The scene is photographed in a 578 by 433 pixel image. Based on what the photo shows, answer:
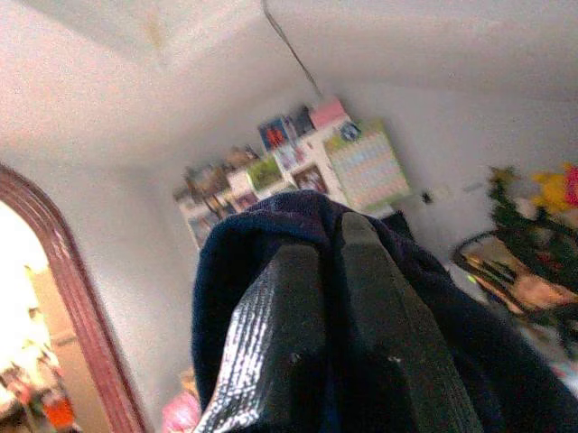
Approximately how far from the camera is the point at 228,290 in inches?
3.59

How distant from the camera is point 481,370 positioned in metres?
0.092

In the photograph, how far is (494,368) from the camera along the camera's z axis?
3.58 inches

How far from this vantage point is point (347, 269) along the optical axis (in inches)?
2.82

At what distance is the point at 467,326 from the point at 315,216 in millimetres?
49

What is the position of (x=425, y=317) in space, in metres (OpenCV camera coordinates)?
(0.024, 0.018, 0.064)

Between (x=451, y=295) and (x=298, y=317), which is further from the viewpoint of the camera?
(x=451, y=295)

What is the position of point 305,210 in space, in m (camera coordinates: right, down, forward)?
(0.004, 0.000, 0.094)

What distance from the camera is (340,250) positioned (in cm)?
8.0

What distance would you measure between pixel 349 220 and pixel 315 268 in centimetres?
2.7

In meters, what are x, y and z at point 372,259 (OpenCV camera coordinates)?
(0.017, 0.009, 0.074)

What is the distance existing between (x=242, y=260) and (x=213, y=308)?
1.4 cm

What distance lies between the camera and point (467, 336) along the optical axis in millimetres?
94

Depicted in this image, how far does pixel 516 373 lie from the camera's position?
0.291 ft

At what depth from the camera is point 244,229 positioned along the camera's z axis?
0.286 ft

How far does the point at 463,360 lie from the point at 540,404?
0.017 meters

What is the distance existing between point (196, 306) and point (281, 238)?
0.029 m

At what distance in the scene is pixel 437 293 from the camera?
0.338 ft
